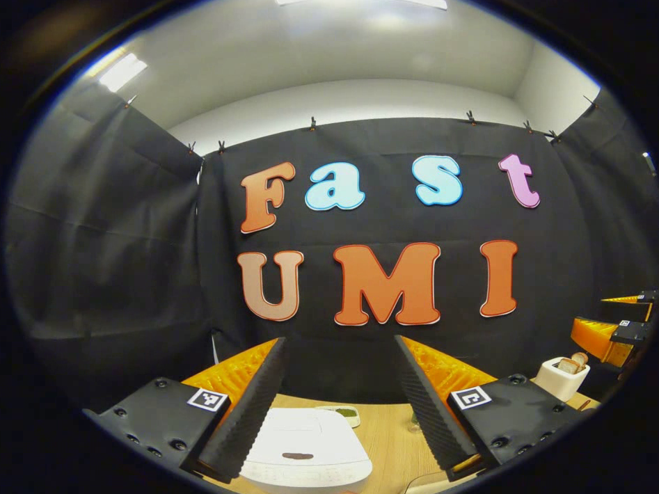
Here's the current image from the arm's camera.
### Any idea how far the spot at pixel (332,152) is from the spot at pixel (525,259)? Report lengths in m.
Just about 0.870 m.

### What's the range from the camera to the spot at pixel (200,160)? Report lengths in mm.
Approximately 1075 mm.

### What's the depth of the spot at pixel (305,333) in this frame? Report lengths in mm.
That's 777 mm.

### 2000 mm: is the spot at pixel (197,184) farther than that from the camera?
Nope

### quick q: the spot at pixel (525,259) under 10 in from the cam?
Nope

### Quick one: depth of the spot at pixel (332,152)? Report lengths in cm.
Maybe 86.2 cm.

